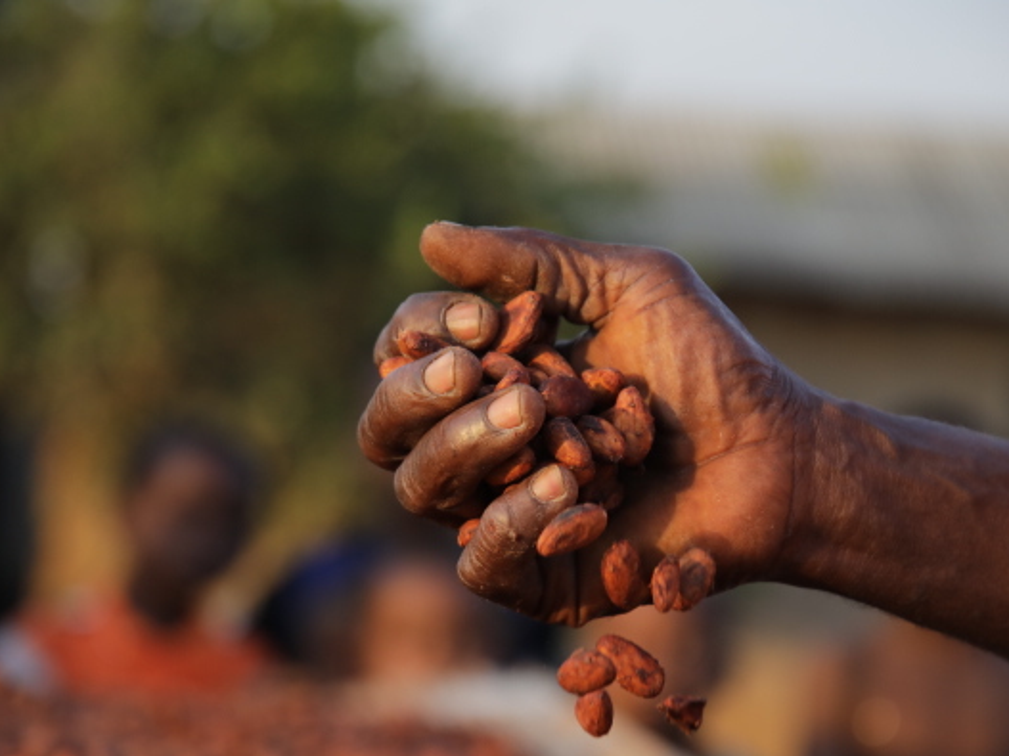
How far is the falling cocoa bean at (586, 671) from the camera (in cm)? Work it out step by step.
Edge pixels: (557, 673), (616, 672)
Actual span: about 2.0 cm
Span in the image = sqrt((616 - 557)^2 + (673 - 672)^2) = 59 px
Focal length: about 2990 px
Distance = focal length * actual span / span in the image = 2990 * 2.0 / 59 = 101.4 cm
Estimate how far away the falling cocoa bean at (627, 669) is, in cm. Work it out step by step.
Edge pixels: (598, 640), (662, 691)
Actual span: about 2.8 cm
Span in the image = sqrt((662 - 598)^2 + (691 - 640)^2) = 82 px
Distance = focal length * actual span / span in the image = 2990 * 2.8 / 82 = 102.1 cm
